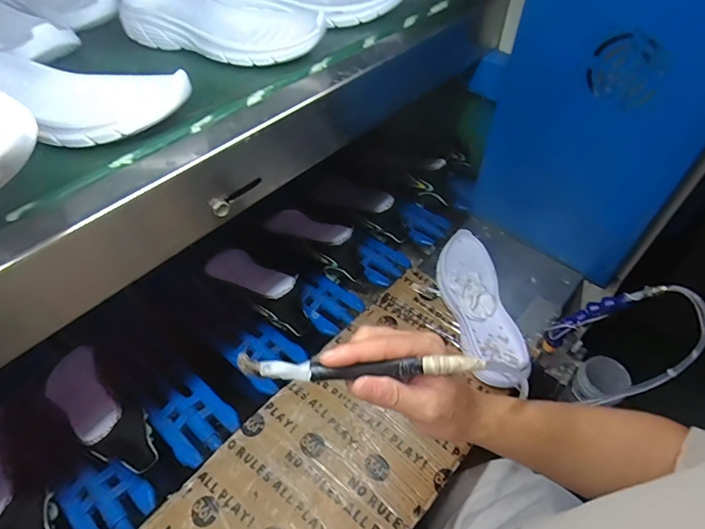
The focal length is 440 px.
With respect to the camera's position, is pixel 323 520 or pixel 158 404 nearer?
pixel 323 520

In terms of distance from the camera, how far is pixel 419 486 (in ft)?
1.808

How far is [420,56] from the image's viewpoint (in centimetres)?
73.3

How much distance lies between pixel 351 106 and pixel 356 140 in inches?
3.17

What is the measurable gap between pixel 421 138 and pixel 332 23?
15.22 inches

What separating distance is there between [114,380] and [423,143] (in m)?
0.703

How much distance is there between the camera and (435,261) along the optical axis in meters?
0.804

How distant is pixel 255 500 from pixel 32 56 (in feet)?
1.781

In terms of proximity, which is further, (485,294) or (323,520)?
(485,294)

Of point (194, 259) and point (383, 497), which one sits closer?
point (383, 497)

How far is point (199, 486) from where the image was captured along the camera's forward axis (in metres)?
0.545

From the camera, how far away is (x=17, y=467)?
21.21 inches

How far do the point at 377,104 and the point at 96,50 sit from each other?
0.481 m

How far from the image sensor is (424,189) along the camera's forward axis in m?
0.949

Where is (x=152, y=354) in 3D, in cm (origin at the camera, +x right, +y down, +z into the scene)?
(-31.4, 14.1, 68.5)

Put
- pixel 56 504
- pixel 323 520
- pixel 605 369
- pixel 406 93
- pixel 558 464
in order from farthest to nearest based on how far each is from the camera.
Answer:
pixel 406 93
pixel 605 369
pixel 56 504
pixel 323 520
pixel 558 464

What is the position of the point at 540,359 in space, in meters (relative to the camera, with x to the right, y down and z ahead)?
(0.310, 0.156, 0.719)

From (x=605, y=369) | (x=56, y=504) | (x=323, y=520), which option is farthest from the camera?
(x=605, y=369)

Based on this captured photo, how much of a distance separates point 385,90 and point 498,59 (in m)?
0.202

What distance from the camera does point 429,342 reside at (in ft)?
1.095

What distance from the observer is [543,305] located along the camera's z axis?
29.66 inches

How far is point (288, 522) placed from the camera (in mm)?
519

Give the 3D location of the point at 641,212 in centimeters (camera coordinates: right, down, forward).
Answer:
(57.3, -10.3, 86.6)
